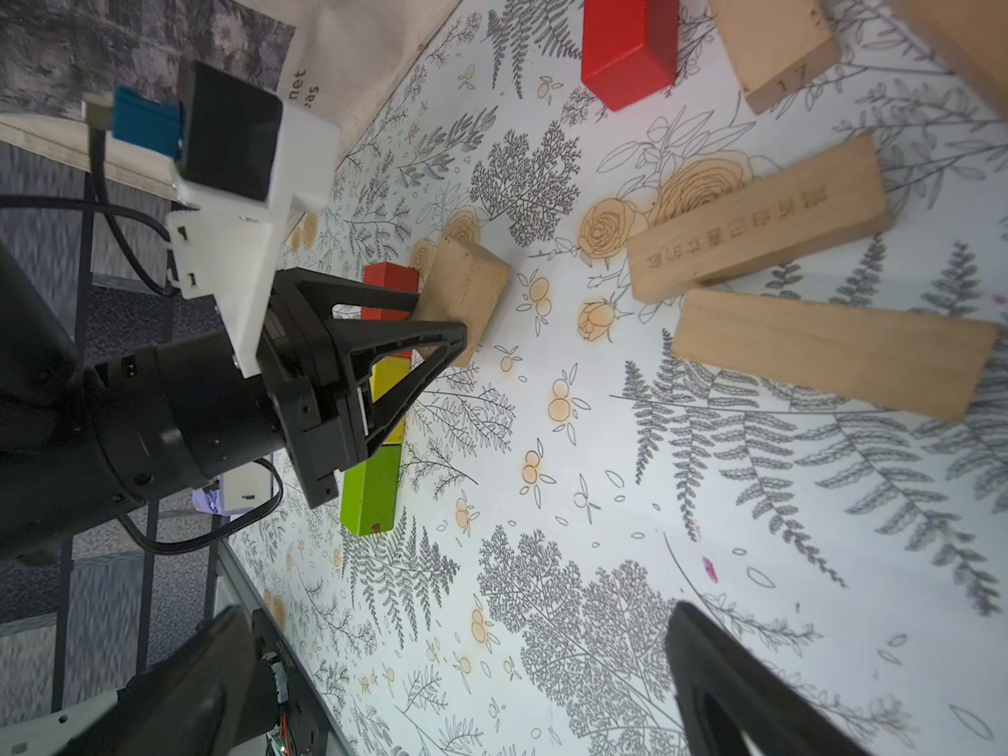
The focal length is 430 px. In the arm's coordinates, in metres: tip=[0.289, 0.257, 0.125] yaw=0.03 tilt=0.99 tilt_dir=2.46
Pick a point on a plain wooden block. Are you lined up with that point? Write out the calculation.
Plain wooden block: at (906, 360)
Where the gripper would land, going straight down: (676, 544)
Offset right in the picture ≈ 0.070 m
Offset up in the picture ≈ 0.060 m
Picture right, in the arm's axes = (cos(yaw), sin(yaw)) = (cos(0.03), sin(0.03)) = (1.000, 0.030)
Picture up, in the arm's axes = (-sin(yaw), cos(yaw)) = (-0.030, 1.000)
Move = offset right * picture right + offset up * picture up = 0.070 * (1.000, 0.030) + 0.060 * (-0.030, 1.000) = (0.068, 0.062) m
Target = tip + move = (0.289, 0.257) + (0.068, 0.062) = (0.357, 0.319) m
Distance to move = sqrt(0.068^2 + 0.062^2) = 0.092 m
Lined up (within 0.02 m)? 0.092 >= 0.02, so no
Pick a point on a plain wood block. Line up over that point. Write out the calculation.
Plain wood block: at (466, 278)
Where the gripper would land, going straight down: (676, 544)
Offset right in the picture ≈ -0.083 m
Offset up in the picture ≈ 0.116 m
Picture right, in the arm's axes = (cos(yaw), sin(yaw)) = (cos(0.03), sin(0.03)) = (1.000, 0.030)
Picture up, in the arm's axes = (-sin(yaw), cos(yaw)) = (-0.030, 1.000)
Move = offset right * picture right + offset up * picture up = -0.083 * (1.000, 0.030) + 0.116 * (-0.030, 1.000) = (-0.086, 0.114) m
Target = tip + move = (0.289, 0.257) + (-0.086, 0.114) = (0.203, 0.371) m
Distance to move = sqrt((-0.086)^2 + 0.114^2) = 0.143 m
Lined up before the move (within 0.02 m)? 0.143 >= 0.02, so no
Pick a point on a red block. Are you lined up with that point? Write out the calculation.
Red block: at (631, 30)
Where the gripper would land, going straight down: (676, 544)
Offset right in the picture ≈ 0.008 m, ignoring height (the point only appears left of the landing spot because of the viewpoint)
Offset up in the picture ≈ 0.187 m
Picture right, in the arm's axes = (cos(yaw), sin(yaw)) = (cos(0.03), sin(0.03)) = (1.000, 0.030)
Picture up, in the arm's axes = (-sin(yaw), cos(yaw)) = (-0.030, 1.000)
Move = offset right * picture right + offset up * picture up = 0.008 * (1.000, 0.030) + 0.187 * (-0.030, 1.000) = (0.002, 0.187) m
Target = tip + move = (0.289, 0.257) + (0.002, 0.187) = (0.291, 0.444) m
Distance to move = sqrt(0.002^2 + 0.187^2) = 0.187 m
Lined up (within 0.02 m)? 0.187 >= 0.02, so no
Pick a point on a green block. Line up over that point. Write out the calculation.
Green block: at (368, 496)
Where the gripper would land, going straight down: (676, 544)
Offset right in the picture ≈ -0.199 m
Offset up in the picture ≈ 0.001 m
Picture right, in the arm's axes = (cos(yaw), sin(yaw)) = (cos(0.03), sin(0.03)) = (1.000, 0.030)
Picture up, in the arm's axes = (-sin(yaw), cos(yaw)) = (-0.030, 1.000)
Move = offset right * picture right + offset up * picture up = -0.199 * (1.000, 0.030) + 0.001 * (-0.030, 1.000) = (-0.199, -0.005) m
Target = tip + move = (0.289, 0.257) + (-0.199, -0.005) = (0.090, 0.252) m
Distance to move = sqrt((-0.199)^2 + (-0.005)^2) = 0.199 m
Lined up before the move (within 0.02 m)? 0.199 >= 0.02, so no
